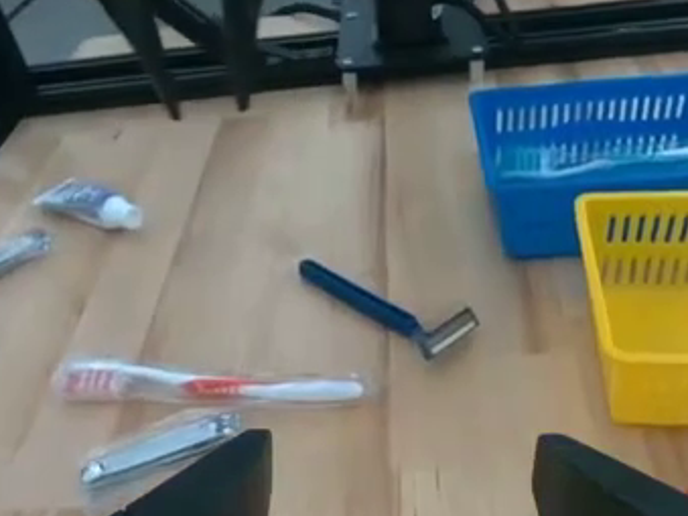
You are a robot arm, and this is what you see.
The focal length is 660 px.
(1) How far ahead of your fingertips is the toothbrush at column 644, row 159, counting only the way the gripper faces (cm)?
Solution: 26.7 cm
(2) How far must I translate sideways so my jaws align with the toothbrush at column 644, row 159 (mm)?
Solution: right: 144 mm
